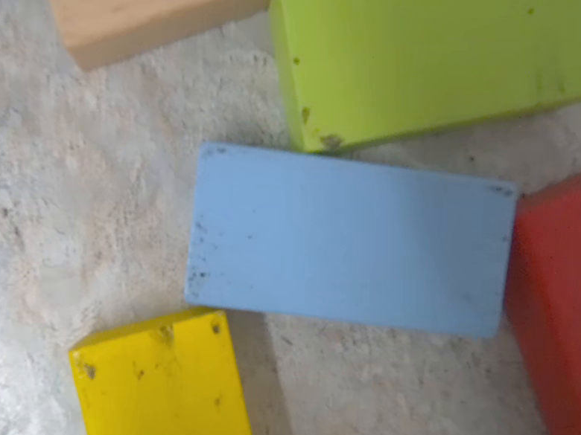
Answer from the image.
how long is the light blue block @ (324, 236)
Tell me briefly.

around 6.0 centimetres

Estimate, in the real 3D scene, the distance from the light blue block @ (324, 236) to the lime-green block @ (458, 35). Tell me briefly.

Roughly 4.3 centimetres.

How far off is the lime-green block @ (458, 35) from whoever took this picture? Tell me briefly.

About 9.4 centimetres.

